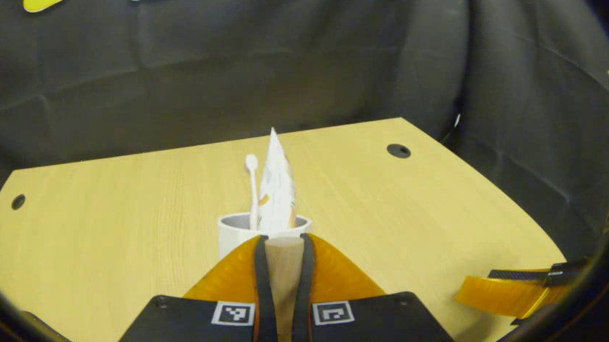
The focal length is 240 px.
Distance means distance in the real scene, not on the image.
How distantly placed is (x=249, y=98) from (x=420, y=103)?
0.554 m

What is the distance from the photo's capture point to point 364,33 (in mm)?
498

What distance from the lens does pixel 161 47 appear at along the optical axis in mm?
376

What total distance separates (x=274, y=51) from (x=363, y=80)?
25.8 centimetres

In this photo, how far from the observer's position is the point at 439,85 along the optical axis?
2.184 feet

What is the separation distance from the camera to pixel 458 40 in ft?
1.893

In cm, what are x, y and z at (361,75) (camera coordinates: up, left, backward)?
(28.5, -15.9, -56.7)

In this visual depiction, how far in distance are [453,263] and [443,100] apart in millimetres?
679

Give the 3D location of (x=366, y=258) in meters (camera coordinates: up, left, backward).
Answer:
(-0.133, -0.083, -0.283)

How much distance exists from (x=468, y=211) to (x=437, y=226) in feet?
0.314

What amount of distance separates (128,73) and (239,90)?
279 millimetres

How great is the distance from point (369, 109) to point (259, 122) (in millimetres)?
319

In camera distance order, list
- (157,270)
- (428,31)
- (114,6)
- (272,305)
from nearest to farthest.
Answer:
1. (272,305)
2. (157,270)
3. (114,6)
4. (428,31)

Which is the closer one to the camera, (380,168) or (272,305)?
(272,305)

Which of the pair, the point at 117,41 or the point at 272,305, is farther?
the point at 117,41

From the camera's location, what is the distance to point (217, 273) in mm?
98

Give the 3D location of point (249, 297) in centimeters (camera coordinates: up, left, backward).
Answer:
(-6.0, 2.0, -8.1)

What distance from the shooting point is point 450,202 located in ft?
1.229

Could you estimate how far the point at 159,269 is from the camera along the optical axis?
0.232 meters

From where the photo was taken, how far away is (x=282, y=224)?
157 millimetres

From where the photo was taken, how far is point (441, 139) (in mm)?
809

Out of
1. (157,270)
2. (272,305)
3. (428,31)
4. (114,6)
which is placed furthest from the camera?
(428,31)
